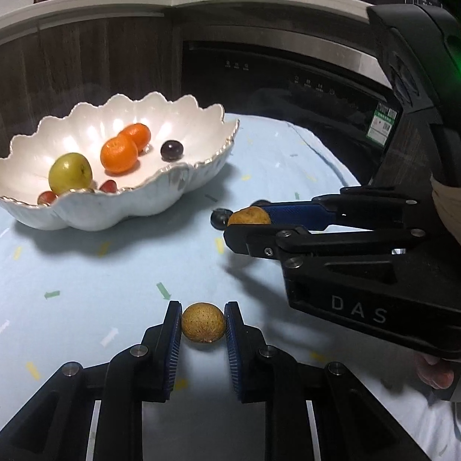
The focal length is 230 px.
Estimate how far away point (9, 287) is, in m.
0.145
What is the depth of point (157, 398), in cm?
6.8
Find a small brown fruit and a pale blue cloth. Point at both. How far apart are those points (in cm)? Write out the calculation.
Small brown fruit: pixel (203, 323), depth ≈ 11.4 cm
Pale blue cloth: pixel (57, 325), depth ≈ 13.3 cm
Offset in the image plane ≈ 10.5 cm
Depth offset = 13.3 - 11.4 = 1.9 cm
Total distance = √(offset in the image plane² + depth offset²) = √(10.5² + 1.9²) = 10.7 cm
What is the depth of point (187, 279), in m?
0.166
